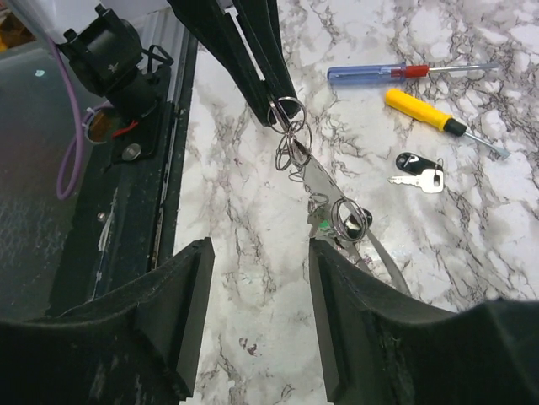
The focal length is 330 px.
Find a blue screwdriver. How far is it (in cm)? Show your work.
Position in the image: (373, 73)
Opposite edges: (327, 77), (498, 66)
Apparent size = √((498 − 327)² + (77 − 66)²) = 171 px
Actual size ≈ 19.5 cm
Depth = focal length × actual size ÷ apparent size = 330 × 19.5 ÷ 171 = 37.6 cm
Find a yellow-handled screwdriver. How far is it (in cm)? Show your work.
Position in the image: (399, 100)
Opposite edges: (386, 94), (509, 155)
Apparent size = √((509 − 386)² + (155 − 94)²) = 137 px
Actual size ≈ 14.6 cm
Depth = focal length × actual size ÷ apparent size = 330 × 14.6 ÷ 137 = 35.2 cm
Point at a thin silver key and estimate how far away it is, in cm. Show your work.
Position in the image: (429, 180)
Opposite edges: (388, 180), (442, 180)
Apparent size = 442 − 388 = 54 px
Actual size ≈ 5.2 cm
Depth = focal length × actual size ÷ apparent size = 330 × 5.2 ÷ 54 = 31.8 cm
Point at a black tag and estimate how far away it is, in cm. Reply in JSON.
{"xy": [408, 162], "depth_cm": 35.1}
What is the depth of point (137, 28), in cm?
65.8
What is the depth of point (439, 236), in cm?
30.8
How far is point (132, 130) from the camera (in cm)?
49.1
